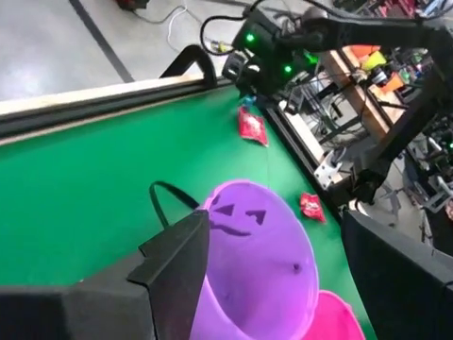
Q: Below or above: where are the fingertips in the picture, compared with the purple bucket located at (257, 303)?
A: above
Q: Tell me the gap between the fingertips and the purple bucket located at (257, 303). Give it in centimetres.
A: ~32.7 cm
